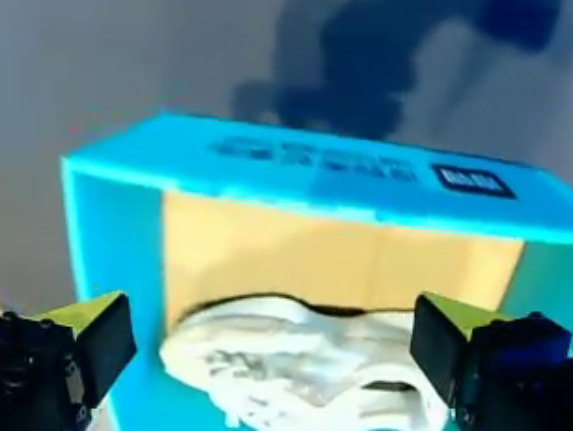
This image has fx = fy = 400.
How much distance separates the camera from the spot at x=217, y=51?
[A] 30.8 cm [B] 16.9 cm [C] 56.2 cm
[A] 30.8 cm
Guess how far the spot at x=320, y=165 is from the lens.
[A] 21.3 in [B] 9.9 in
[B] 9.9 in
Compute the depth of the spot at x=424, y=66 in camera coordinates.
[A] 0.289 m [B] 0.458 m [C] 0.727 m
[A] 0.289 m
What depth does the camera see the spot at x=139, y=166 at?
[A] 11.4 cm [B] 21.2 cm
[B] 21.2 cm
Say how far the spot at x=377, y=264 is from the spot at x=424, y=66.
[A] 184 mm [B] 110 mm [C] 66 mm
[A] 184 mm
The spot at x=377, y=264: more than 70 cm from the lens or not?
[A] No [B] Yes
[A] No
